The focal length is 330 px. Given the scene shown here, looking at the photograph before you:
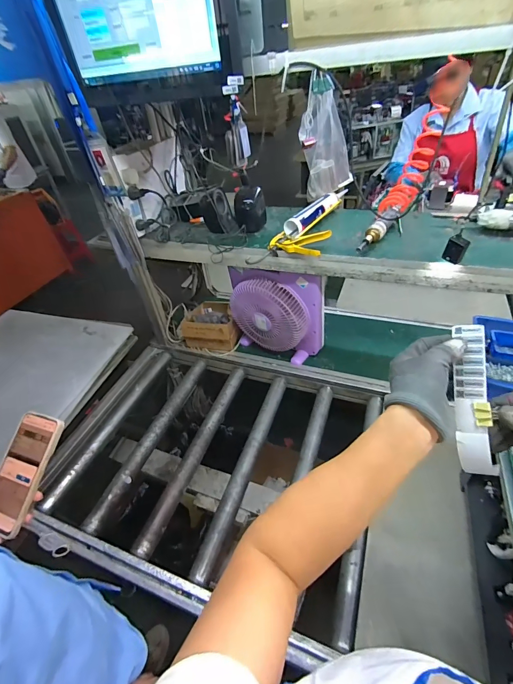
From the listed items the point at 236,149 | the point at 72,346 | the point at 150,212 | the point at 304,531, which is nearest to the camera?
the point at 304,531

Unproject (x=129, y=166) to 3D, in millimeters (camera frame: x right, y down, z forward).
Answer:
(-337, -464, 868)

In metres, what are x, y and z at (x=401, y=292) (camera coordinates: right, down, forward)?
(0.578, -0.200, 1.307)

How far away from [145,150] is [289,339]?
26.35 inches

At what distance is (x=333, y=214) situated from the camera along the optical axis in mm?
969

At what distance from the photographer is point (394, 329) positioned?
3.700 feet

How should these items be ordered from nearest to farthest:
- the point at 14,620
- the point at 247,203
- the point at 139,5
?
the point at 14,620, the point at 139,5, the point at 247,203

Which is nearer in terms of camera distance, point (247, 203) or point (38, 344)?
point (247, 203)

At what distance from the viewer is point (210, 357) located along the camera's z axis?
46.47 inches

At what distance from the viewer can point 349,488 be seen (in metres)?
0.324

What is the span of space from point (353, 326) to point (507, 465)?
720mm

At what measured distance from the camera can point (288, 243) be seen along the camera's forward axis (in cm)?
81.6

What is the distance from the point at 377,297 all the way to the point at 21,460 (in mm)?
1260

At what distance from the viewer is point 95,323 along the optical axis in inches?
45.80

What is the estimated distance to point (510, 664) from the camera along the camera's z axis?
516 mm

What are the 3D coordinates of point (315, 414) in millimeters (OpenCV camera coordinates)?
(169, 208, 938)

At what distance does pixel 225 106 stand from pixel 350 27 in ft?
3.064

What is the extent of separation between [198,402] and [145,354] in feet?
1.183

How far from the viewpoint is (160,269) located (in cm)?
155.3

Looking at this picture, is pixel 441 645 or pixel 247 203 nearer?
pixel 441 645

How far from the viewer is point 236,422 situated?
1.281 m

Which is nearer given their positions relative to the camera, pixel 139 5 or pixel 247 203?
pixel 139 5

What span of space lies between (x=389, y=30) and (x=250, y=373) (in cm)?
91.0
